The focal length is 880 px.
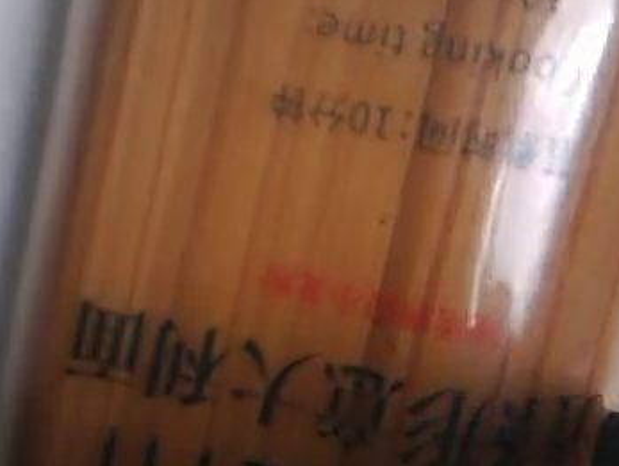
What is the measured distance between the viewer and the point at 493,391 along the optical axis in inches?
4.54

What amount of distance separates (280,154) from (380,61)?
0.054 feet

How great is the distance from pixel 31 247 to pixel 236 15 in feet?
0.157

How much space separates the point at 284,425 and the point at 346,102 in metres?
0.042

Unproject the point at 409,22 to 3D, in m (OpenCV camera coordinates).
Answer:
(0.012, -0.025, 0.109)

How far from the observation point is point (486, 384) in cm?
11.5

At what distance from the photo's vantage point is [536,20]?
4.33 inches

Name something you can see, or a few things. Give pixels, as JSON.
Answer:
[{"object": "clear pack", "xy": [364, 290]}]

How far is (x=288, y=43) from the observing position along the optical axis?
0.108 meters

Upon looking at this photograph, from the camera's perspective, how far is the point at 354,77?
109mm

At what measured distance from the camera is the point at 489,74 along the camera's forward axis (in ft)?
0.361

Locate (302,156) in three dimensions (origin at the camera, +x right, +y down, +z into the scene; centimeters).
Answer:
(-0.1, -0.9, 10.9)

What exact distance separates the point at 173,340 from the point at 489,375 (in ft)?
0.134

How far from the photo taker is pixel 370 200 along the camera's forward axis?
11.0 cm

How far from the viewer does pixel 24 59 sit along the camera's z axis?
0.126 metres
